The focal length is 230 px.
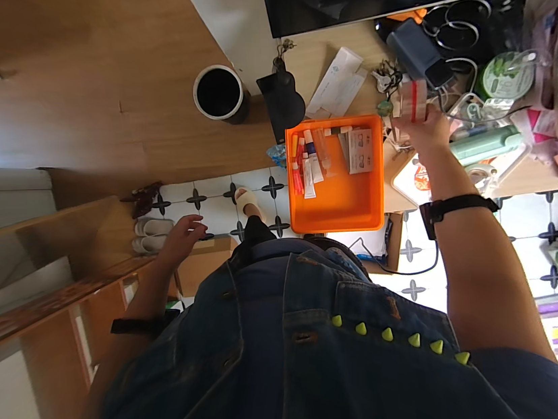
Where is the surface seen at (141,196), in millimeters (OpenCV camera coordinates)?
(-831, -79, 1422)

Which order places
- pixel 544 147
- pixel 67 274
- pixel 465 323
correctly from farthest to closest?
pixel 67 274, pixel 544 147, pixel 465 323

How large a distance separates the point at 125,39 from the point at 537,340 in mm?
1907

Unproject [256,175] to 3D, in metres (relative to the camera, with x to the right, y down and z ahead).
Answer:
(-0.128, -0.196, 1.347)

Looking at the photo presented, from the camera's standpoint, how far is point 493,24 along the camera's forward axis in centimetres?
48.6

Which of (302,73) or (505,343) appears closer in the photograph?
(505,343)

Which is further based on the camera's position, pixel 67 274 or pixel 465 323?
pixel 67 274

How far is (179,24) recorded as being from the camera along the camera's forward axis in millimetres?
1307

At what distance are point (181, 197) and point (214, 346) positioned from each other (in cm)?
135.4

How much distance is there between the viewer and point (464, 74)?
0.536m

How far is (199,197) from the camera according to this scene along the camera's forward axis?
4.658ft

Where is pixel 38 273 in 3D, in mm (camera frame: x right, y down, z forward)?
(-1527, 404, 1492)

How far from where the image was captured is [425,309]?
0.732 feet

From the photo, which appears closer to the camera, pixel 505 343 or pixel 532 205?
pixel 505 343

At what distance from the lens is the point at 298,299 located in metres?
0.226

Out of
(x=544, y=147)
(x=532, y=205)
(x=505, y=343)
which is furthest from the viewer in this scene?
(x=532, y=205)

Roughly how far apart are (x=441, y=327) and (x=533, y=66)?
600 millimetres

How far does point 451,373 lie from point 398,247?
3.431 ft

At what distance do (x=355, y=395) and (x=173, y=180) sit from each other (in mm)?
1440

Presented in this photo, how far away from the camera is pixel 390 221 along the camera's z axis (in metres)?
1.191

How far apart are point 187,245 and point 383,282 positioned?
125.4 cm

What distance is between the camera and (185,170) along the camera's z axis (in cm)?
137.5

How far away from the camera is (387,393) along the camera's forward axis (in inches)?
6.52
